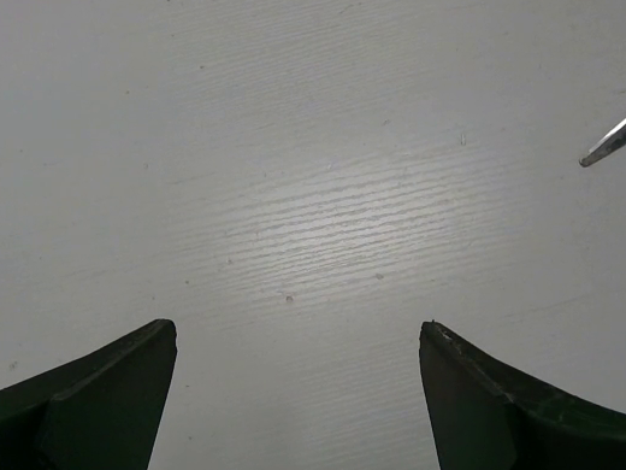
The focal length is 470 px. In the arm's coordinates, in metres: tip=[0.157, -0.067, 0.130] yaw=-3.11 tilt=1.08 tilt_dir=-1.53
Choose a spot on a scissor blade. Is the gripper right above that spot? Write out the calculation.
Scissor blade: pixel (612, 140)
Where the gripper would land: (308, 348)
Offset right in the picture ≈ 0.181 m
Offset up in the picture ≈ 0.123 m
Picture right, in the arm's axes = (cos(yaw), sin(yaw)) = (cos(-3.11), sin(-3.11)) = (-1.000, -0.032)
Picture up, in the arm's axes = (-sin(yaw), cos(yaw)) = (0.032, -1.000)
Move = offset right · picture right + offset up · picture up = 0.181 · (-1.000, -0.032) + 0.123 · (0.032, -1.000) = (-0.177, -0.129) m
New position = tip + move = (0.157, -0.067) + (-0.177, -0.129) = (-0.020, -0.196) m
Distance to move = √((-0.177)² + (-0.129)²) = 0.219 m
Lined up (within 0.02 m)? 0.219 ≥ 0.02, so no
